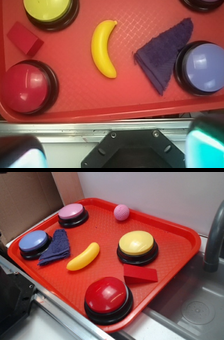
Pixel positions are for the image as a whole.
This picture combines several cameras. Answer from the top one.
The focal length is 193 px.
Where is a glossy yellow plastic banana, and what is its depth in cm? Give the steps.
Position in the image: (103, 49)
Endpoints: (103, 75), (104, 21)
Size in the image = √((104 − 103)² + (75 − 21)²) = 54 px
Actual size ≈ 8.0 cm
Depth = focal length × actual size / size in the image = 193 × 8.0 / 54 = 28.6 cm
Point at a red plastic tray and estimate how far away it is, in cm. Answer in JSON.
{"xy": [117, 104], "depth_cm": 29.3}
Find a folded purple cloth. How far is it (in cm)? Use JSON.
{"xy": [163, 52], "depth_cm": 28.8}
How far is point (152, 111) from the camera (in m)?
0.285
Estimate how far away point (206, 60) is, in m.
0.271
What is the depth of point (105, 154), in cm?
25.6
